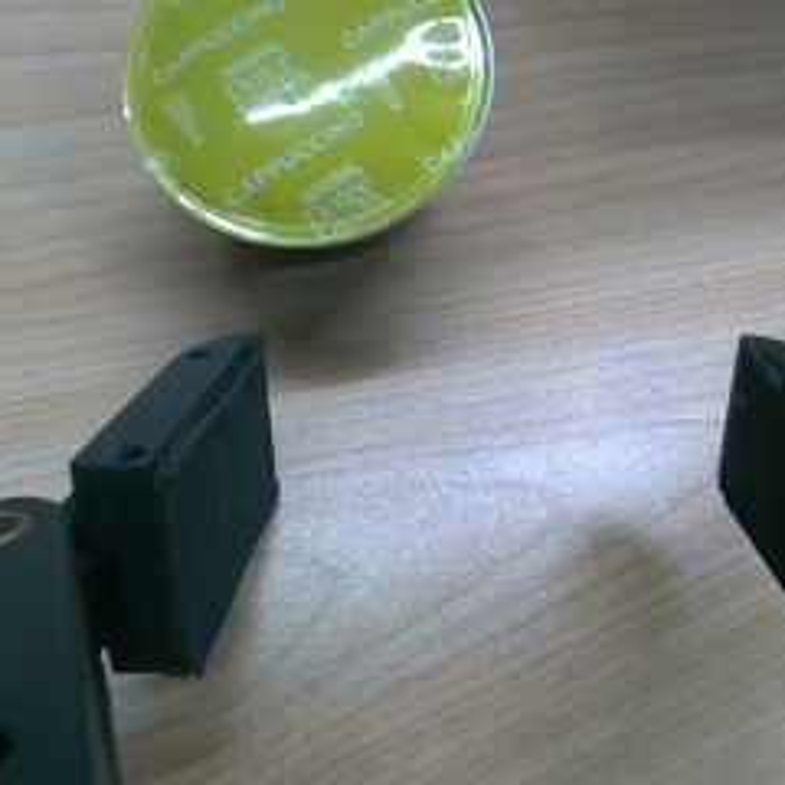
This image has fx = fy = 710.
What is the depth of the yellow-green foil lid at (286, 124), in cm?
9.9
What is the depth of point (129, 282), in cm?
11.7
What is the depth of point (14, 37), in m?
0.140
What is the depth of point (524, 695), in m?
0.097
